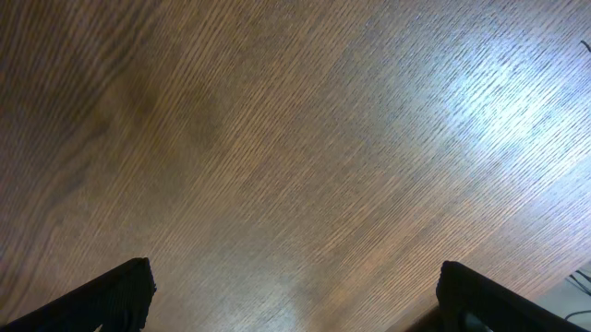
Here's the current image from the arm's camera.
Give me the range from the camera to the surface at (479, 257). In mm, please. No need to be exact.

252 mm

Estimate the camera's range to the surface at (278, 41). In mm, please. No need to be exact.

183 mm

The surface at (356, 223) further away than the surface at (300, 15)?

yes

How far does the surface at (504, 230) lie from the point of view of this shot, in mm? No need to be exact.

241 mm

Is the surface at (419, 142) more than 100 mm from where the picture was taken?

yes

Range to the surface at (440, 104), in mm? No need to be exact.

199 mm

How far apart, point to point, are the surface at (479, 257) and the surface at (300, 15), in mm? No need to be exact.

240 mm

